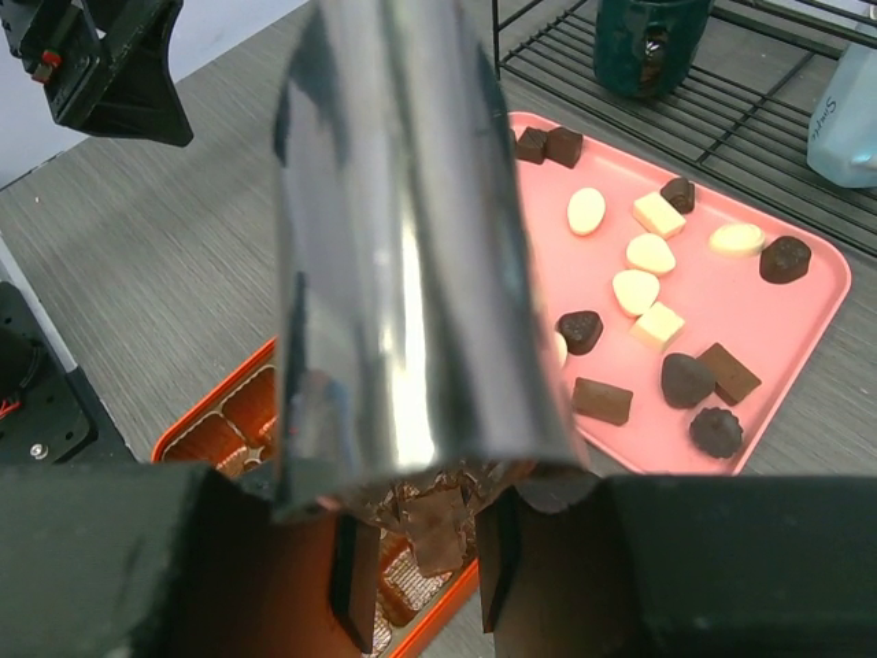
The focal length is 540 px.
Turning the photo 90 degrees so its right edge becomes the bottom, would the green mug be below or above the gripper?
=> below
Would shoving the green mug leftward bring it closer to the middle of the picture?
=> yes
